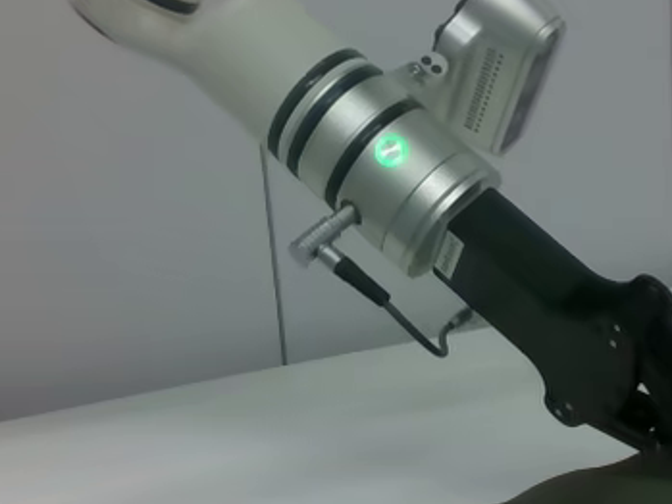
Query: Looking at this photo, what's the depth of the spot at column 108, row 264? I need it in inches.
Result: 35.4
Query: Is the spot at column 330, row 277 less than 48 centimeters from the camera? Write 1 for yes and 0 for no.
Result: 0
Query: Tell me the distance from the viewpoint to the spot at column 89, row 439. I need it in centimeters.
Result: 73.7
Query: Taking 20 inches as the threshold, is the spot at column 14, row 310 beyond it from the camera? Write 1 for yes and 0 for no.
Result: 1
